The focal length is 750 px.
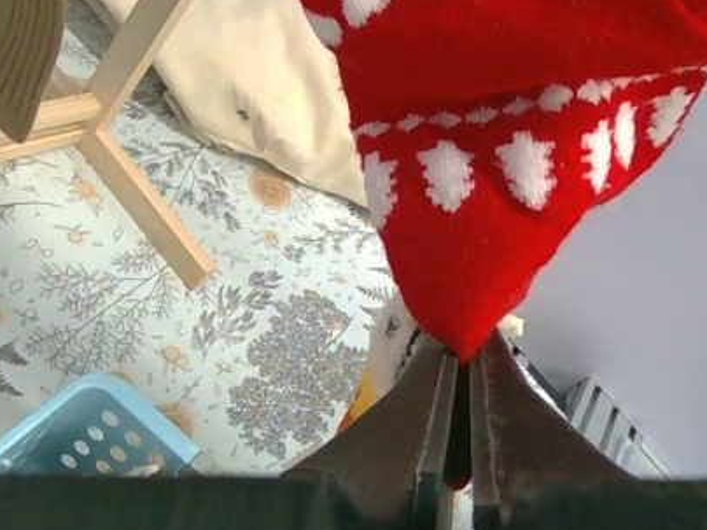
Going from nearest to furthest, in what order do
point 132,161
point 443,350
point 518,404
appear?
point 518,404
point 443,350
point 132,161

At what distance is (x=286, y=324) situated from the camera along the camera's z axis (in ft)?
1.901

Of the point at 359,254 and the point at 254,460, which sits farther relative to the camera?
the point at 359,254

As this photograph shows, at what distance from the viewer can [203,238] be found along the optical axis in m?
0.578

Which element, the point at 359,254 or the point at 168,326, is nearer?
the point at 168,326

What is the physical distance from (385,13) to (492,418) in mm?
71

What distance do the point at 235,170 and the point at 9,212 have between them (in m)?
0.186

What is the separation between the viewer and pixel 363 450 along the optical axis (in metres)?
0.085

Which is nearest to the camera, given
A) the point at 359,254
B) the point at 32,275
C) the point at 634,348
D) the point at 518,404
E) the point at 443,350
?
the point at 518,404

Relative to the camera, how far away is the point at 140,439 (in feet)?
1.255

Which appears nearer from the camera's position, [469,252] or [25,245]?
[469,252]

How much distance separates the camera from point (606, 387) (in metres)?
0.788

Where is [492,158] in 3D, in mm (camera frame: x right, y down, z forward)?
(24, -18, 127)

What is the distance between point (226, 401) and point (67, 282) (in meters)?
0.123

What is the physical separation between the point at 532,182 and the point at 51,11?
27.5cm

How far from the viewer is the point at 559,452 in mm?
81

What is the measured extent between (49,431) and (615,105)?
34.0cm

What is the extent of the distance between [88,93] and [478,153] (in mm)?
458

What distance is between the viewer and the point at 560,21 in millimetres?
118

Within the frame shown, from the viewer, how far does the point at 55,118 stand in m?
0.508

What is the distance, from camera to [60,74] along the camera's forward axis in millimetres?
556

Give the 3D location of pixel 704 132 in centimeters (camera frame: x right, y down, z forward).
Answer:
(31.7, -12.0, 63.6)

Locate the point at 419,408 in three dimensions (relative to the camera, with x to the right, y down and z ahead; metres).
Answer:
(0.009, 0.018, 0.097)
